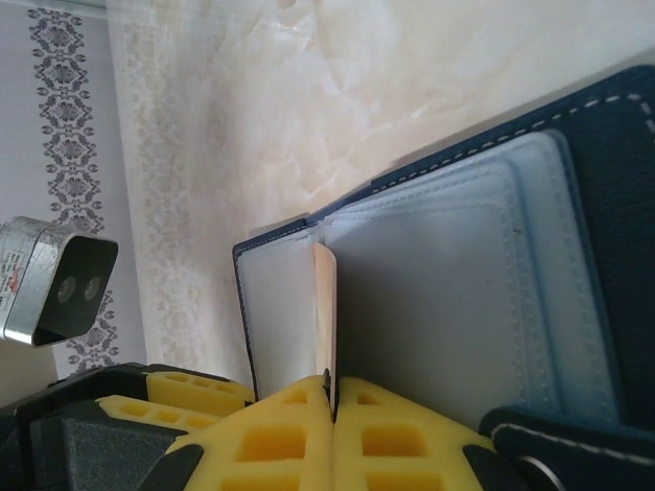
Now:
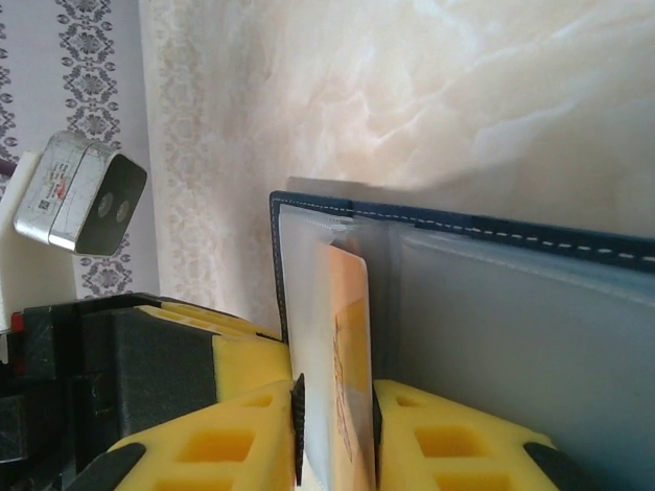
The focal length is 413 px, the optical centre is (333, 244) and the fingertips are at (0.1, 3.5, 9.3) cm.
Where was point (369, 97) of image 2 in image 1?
[299, 160]
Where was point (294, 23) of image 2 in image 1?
[240, 97]
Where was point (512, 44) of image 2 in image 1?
[388, 120]
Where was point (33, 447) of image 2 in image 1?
out of view
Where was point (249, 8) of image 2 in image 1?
[205, 83]
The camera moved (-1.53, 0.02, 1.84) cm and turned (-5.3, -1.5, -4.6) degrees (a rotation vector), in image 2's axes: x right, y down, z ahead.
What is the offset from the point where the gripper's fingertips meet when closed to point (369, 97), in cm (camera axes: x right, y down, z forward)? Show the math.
In image 1: (299, 160)
Lens distortion: small
Corrected for the turn = (299, 160) rotated by (5.3, 1.5, 4.6) degrees = (318, 117)
Disparity in x = 318 - 369 = -51 px
Pixels from centre = 318 - 333 = -15 px
Depth = (focal length × move right - pixels from centre × move ahead) / disparity = (413 × (-1.53) - (-15) × 1.84) / (-51) = (-631.89 - (-27.6)) / (-51) = -604.29 / (-51) = 11.8 cm
Right of the camera = (x - centre x) × depth / focal length = (369 - 333) × 11.8 / 413 = 1.0 cm
Down from the camera = (y - centre y) × depth / focal length = (97 - 244) × 11.8 / 413 = -4.2 cm
From the fingertips = (right, down, depth) - fingertips = (1.0, -4.2, 11.8) - (0.1, 3.5, 9.3) = (0.9, -7.7, 2.5) cm
Is that point where the fingertips would close? no
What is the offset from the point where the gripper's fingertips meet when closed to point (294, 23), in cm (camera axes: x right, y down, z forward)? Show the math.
In image 1: (240, 97)
Lens distortion: small
Corrected for the turn = (240, 97) rotated by (5.3, 1.5, 4.6) degrees = (262, 46)
Disparity in x = 262 - 294 = -32 px
Pixels from centre = 262 - 333 = -71 px
Depth = (focal length × move right - pixels from centre × move ahead) / disparity = (413 × (-1.53) - (-71) × 1.84) / (-32) = (-631.89 - (-130.64)) / (-32) = -501.25 / (-32) = 15.7 cm
Right of the camera = (x - centre x) × depth / focal length = (294 - 333) × 15.7 / 413 = -1.5 cm
Down from the camera = (y - centre y) × depth / focal length = (23 - 244) × 15.7 / 413 = -8.4 cm
From the fingertips = (right, down, depth) - fingertips = (-1.5, -8.4, 15.7) - (0.1, 3.5, 9.3) = (-1.6, -11.9, 6.4) cm
Is that point where the fingertips would close? no
